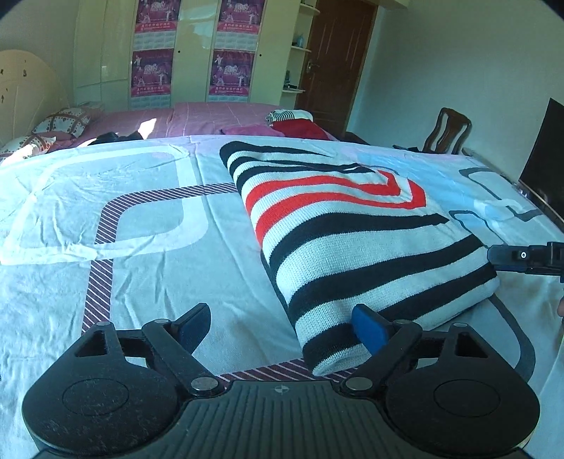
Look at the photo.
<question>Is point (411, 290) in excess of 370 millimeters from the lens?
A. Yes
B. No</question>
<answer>B</answer>
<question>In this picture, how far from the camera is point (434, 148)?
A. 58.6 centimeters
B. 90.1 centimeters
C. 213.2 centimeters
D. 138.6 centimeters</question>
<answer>C</answer>
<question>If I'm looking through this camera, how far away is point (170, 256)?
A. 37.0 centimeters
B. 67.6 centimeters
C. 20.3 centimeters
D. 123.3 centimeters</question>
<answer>C</answer>
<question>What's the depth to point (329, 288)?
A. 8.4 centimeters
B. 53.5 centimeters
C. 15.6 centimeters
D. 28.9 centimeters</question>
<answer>C</answer>
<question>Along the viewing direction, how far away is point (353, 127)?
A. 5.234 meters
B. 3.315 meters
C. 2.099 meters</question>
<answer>B</answer>
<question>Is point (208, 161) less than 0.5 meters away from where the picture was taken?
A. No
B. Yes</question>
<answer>B</answer>
